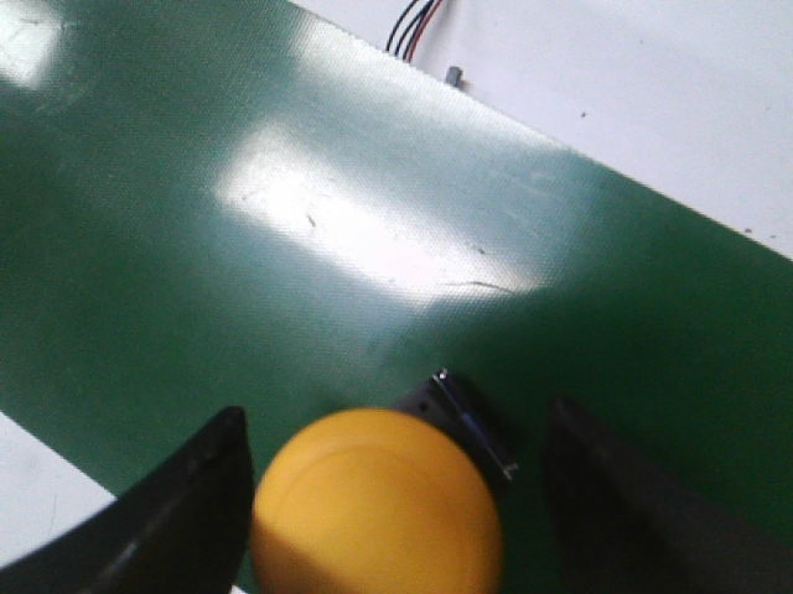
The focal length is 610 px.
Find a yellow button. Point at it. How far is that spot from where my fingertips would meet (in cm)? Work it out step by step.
Where the fingertips would meet: at (408, 450), depth ≈ 11.7 cm
Yellow button: at (373, 506), depth ≈ 9.0 cm
Forward = object depth − fingertip depth = 9.0 − 11.7 = -2.7 cm
Right of the fingertips ≈ -0.6 cm
Down from the fingertips ≈ 0.1 cm
Total distance = √(forward² + right² + down²) = √((-2.7)² + (-0.6)² + 0.1²) = 2.8 cm
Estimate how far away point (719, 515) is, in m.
0.076
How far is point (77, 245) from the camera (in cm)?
18.5
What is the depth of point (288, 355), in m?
0.172
